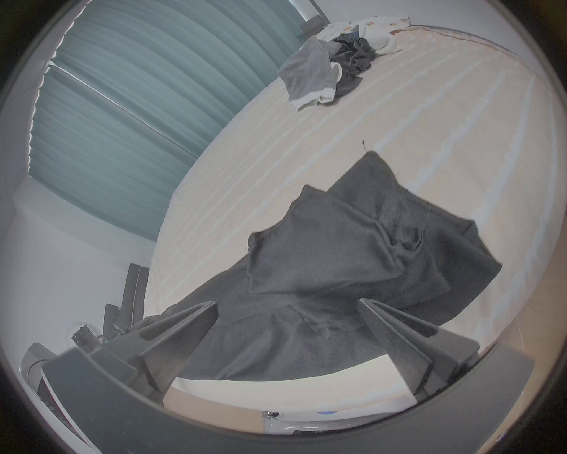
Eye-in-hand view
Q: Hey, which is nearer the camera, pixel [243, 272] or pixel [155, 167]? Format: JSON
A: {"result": "pixel [243, 272]"}
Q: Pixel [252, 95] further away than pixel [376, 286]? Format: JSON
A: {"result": true}
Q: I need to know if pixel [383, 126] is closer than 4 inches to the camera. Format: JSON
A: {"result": false}
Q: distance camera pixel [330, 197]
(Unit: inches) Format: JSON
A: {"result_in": 7.0}
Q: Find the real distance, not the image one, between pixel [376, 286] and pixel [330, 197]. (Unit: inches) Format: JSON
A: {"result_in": 4.3}
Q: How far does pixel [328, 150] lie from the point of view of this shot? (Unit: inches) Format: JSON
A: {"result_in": 9.1}
